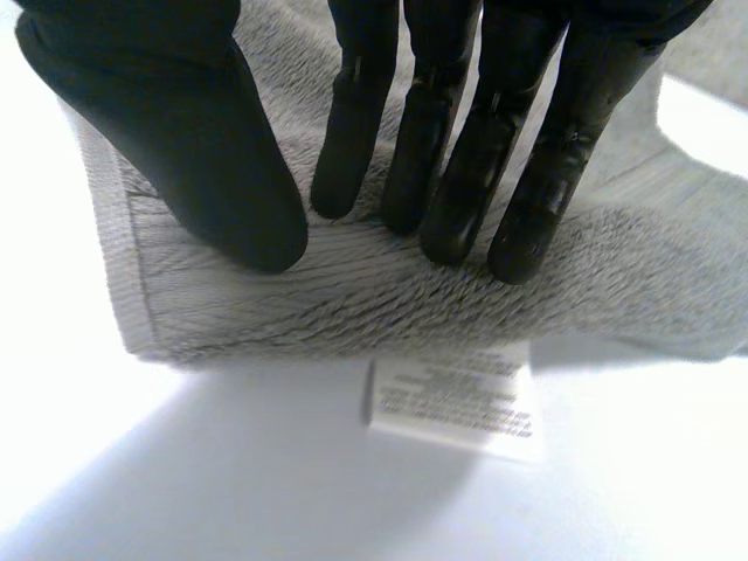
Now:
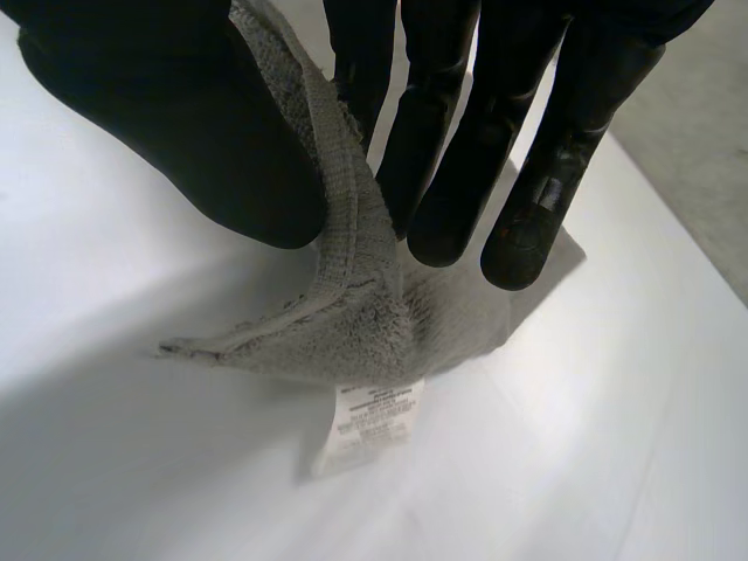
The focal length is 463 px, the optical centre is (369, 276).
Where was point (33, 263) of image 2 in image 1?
[178, 430]
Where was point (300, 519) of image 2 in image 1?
out of view
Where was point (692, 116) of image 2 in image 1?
out of view
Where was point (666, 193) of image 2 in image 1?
out of view
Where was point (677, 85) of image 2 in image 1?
out of view
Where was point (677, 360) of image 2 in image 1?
out of view
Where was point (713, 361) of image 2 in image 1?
out of view
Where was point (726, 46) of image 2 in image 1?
out of view
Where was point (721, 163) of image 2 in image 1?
out of view
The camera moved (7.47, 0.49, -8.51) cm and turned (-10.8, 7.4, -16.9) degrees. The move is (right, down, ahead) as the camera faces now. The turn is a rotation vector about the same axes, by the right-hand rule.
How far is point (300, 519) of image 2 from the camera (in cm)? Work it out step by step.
Match in image 1: out of view, so can't triangulate
Depth ≈ 19.5 cm
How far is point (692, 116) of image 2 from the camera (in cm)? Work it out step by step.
Match in image 1: out of view, so can't triangulate
Depth ≈ 61.3 cm
